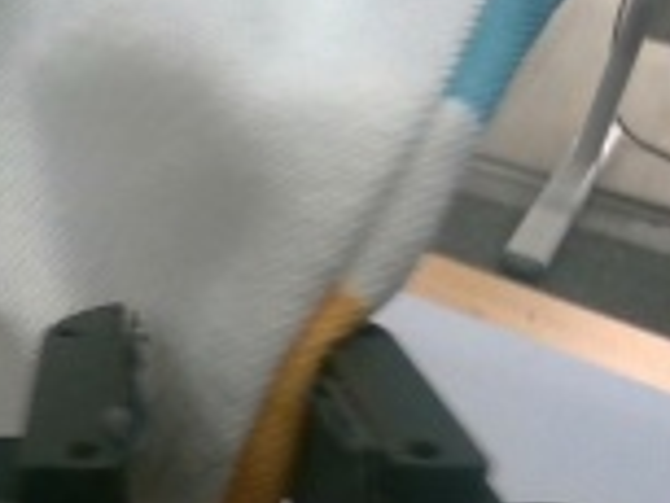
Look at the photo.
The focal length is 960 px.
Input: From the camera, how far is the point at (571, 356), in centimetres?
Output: The point at (571, 356) sits about 42.3 centimetres away.
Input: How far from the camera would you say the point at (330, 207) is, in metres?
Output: Around 0.092 metres.
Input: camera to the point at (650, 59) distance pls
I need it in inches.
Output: It's about 88.6 inches away.
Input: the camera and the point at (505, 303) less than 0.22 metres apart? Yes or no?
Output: no
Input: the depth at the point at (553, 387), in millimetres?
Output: It's roughly 407 millimetres from the lens.
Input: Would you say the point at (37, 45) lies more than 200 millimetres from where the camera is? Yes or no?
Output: no
